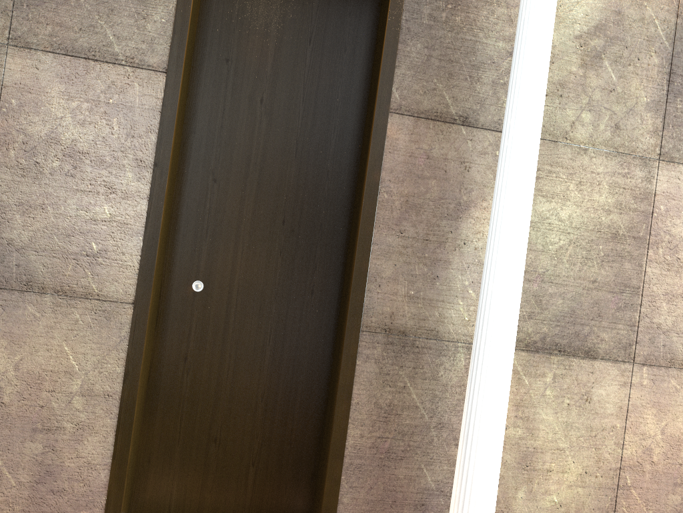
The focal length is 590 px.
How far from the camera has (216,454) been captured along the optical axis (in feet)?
9.25

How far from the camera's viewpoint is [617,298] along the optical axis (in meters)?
2.88

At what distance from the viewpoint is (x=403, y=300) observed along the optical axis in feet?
8.90

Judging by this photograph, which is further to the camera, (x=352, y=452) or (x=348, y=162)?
(x=348, y=162)

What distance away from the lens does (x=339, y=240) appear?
2905 mm

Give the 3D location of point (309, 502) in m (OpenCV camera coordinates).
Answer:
(-0.15, 1.20, 2.89)

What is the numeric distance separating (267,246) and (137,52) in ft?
3.36

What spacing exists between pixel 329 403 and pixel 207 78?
5.43 ft

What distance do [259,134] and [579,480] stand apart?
2.27 meters

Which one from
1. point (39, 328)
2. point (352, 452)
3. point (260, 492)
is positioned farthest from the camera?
point (260, 492)

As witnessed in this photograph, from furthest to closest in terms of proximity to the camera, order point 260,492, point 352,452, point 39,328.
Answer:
point 260,492 → point 352,452 → point 39,328

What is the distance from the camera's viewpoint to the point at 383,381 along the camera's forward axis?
270 centimetres

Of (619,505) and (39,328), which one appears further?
(619,505)

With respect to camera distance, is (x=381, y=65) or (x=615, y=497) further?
(x=615, y=497)

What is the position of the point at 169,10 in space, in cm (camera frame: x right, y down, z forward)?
(-74, -106, 255)

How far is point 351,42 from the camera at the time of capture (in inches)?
114

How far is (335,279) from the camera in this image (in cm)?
290

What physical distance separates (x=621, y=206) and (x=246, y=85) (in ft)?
6.25

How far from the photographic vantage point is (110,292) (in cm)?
252

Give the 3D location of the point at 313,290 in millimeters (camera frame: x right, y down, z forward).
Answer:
(-135, 164, 2887)

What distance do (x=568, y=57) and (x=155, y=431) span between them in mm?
2640

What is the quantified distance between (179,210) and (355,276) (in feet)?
2.91

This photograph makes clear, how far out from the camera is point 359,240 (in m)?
2.68
